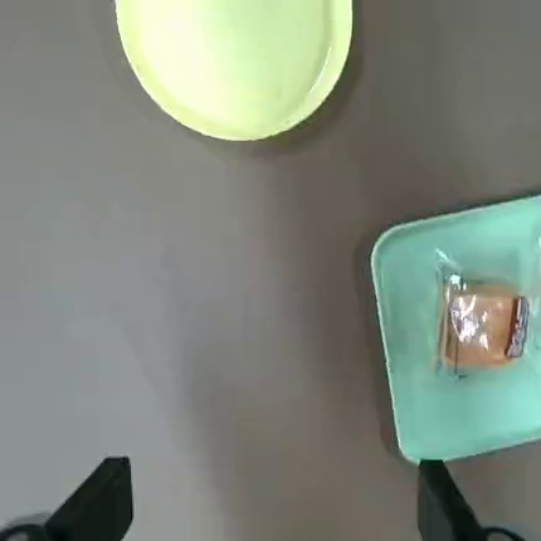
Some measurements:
### Does the yellow plate @ (239, 68) lie left or right of the jaws?
left

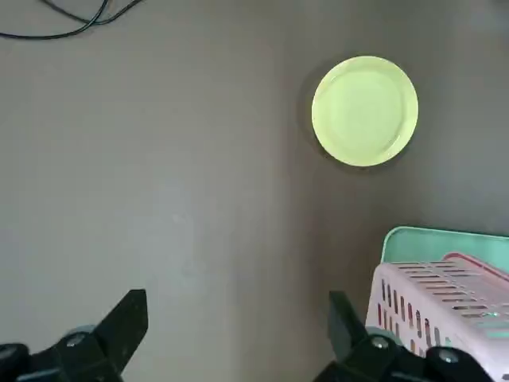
### Does the basket @ (451, 302) lie left or right of the jaws?
right

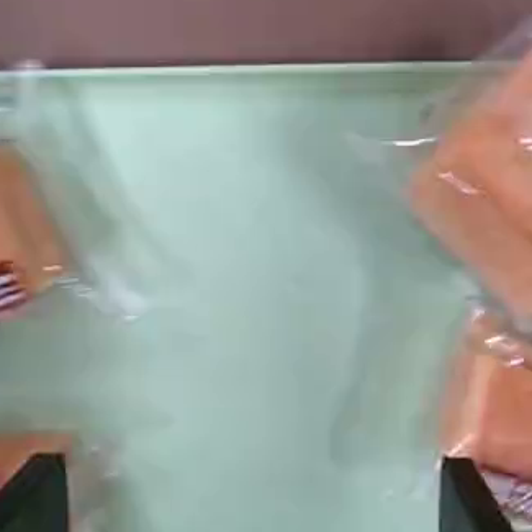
### Does the green tray @ (305, 287) lie left or right of the jaws?
right

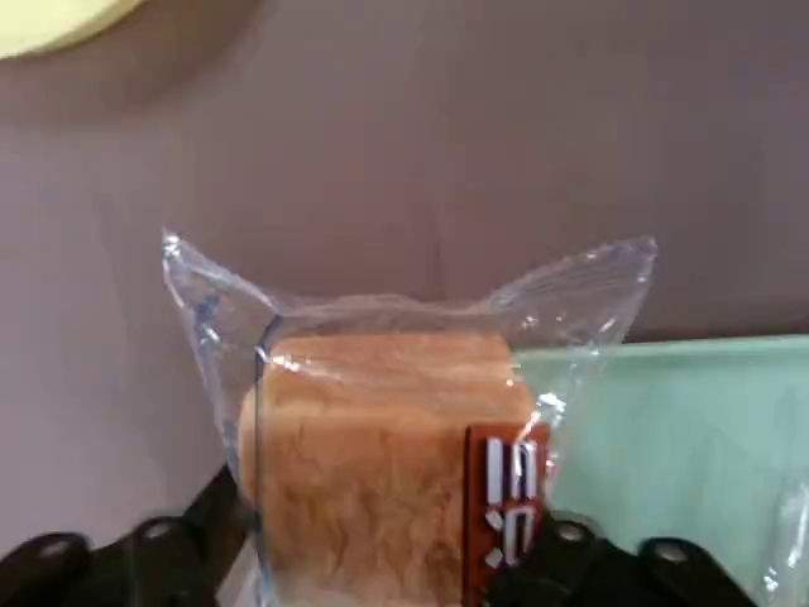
### Does the yellow plate @ (34, 25) lie left or right of the jaws?
left

